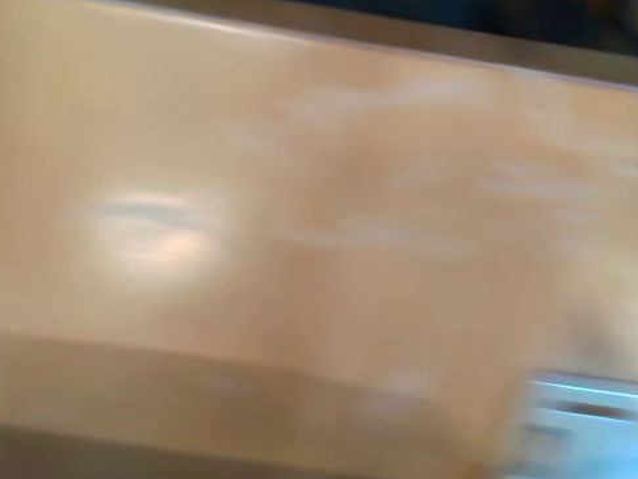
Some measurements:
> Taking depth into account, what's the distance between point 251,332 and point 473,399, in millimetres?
It's about 98 mm.
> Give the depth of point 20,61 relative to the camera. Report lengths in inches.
11.0 in from the camera.
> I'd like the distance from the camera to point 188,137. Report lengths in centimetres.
Looks like 29.1 cm.
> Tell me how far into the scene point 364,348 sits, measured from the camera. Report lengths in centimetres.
Maybe 33.1 cm.
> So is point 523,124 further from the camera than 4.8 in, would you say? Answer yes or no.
yes
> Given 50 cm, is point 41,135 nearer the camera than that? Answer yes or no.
yes
